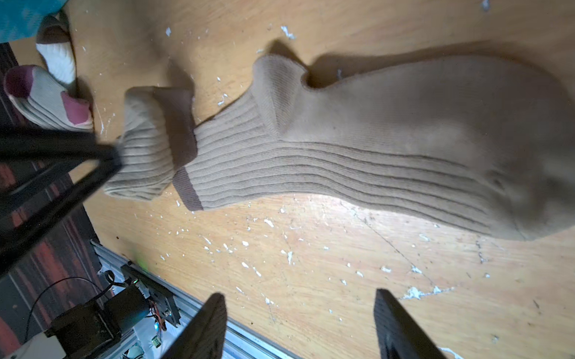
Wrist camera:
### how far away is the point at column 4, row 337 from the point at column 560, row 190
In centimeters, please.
approx. 92.8 centimeters

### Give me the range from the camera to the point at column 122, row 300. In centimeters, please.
approx. 45.0 centimeters

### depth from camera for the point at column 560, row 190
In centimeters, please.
approx. 9.8 centimeters

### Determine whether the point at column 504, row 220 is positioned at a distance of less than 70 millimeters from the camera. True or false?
false

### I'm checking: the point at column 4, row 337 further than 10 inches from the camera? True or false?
true

